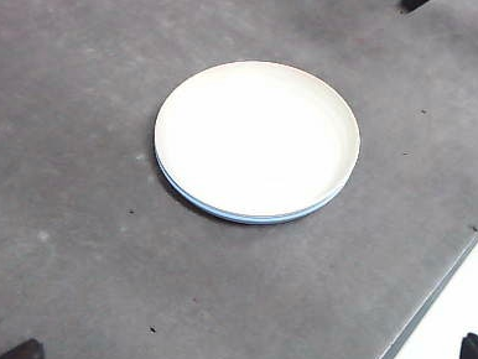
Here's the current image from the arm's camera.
How wide must the gripper open to fit around the white plate?
20.5 cm
What's the range from the camera to the white plate?
57.3 cm
